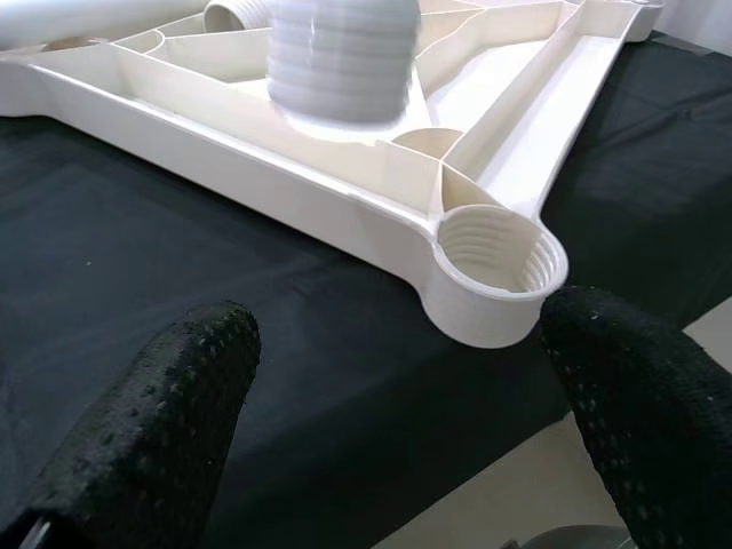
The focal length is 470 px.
the corner socket at pixel (x=494, y=264) distance from viewpoint:
180 mm
depth of the spot at (x=452, y=80):
351 mm
lens-to-spot at (x=317, y=492) distance:
145 mm
more remote of the spot at (x=615, y=181) and the spot at (x=6, y=173):
the spot at (x=615, y=181)
camera range to the spot at (x=310, y=295):
185 mm
nearer to lens (the spot at (x=328, y=343) / the spot at (x=285, y=451)):
the spot at (x=285, y=451)
